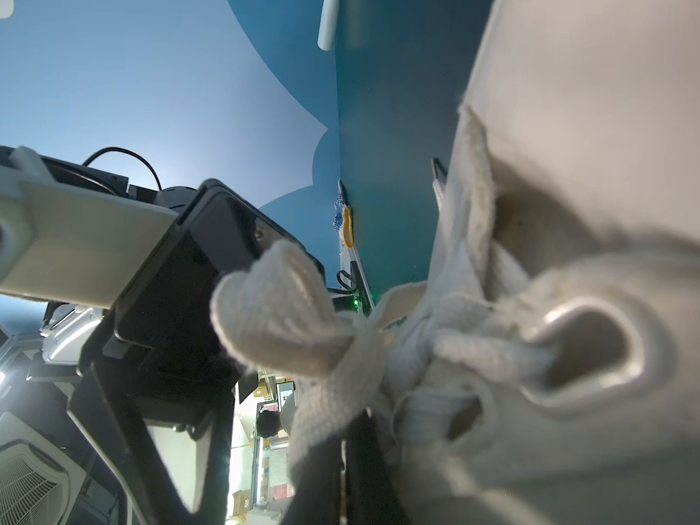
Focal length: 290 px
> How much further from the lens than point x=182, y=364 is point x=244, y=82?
about 0.399 m
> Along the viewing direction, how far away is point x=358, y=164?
about 0.424 m
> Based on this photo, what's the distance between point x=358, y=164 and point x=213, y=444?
about 0.372 m
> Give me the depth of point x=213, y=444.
about 0.119 m
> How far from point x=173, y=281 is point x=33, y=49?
about 0.692 m
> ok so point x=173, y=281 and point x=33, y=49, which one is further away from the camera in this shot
point x=33, y=49
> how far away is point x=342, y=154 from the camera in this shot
about 0.552 m
